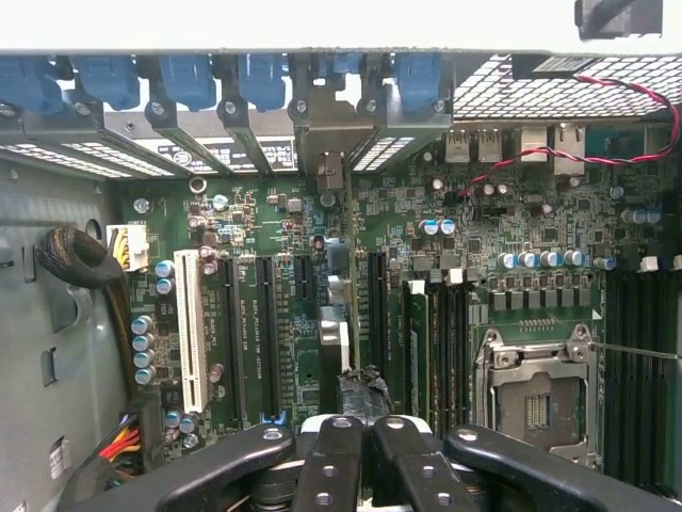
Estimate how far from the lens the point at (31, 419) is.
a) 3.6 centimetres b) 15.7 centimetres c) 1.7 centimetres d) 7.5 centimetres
b
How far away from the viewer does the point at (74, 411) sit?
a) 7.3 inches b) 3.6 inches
a
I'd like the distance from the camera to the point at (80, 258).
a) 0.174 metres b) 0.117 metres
a
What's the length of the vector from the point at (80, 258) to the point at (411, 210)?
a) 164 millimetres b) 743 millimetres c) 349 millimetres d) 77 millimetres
a
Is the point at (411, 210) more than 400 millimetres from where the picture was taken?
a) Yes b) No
b
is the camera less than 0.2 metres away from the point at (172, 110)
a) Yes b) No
a
